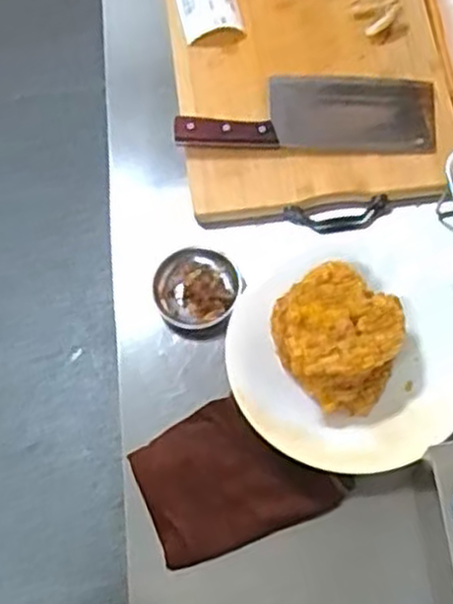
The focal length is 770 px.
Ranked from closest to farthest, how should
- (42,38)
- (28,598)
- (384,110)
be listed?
(384,110), (28,598), (42,38)

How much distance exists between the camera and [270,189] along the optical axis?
2.823 feet

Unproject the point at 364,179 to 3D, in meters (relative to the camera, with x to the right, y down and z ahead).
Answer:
(0.152, -0.132, 0.847)

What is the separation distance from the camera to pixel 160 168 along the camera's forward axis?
0.962 m

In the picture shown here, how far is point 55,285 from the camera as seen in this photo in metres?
1.758

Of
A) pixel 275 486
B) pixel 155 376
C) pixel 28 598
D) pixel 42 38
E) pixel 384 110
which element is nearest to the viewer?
pixel 275 486

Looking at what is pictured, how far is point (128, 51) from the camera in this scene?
0.971m

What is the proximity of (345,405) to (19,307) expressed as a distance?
1.182m

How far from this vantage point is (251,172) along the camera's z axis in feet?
2.853

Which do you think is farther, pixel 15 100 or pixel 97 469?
pixel 15 100

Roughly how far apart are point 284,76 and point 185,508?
501 millimetres

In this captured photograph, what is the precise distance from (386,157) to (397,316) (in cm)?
21.7

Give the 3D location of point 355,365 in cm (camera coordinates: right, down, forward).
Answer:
(11.8, 5.8, 69.8)

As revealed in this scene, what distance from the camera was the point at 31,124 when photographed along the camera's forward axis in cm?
194.3

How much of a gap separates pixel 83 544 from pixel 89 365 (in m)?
0.376

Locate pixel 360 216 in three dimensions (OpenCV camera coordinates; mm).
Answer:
(148, -93, 849)

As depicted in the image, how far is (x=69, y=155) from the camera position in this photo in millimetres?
1849

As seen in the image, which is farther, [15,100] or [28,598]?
[15,100]

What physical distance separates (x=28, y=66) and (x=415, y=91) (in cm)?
134.0

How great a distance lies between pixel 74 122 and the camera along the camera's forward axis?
188.0 centimetres

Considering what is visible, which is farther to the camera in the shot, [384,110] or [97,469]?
[97,469]

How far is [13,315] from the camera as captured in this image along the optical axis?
68.84 inches

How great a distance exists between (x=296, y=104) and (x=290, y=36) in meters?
0.078
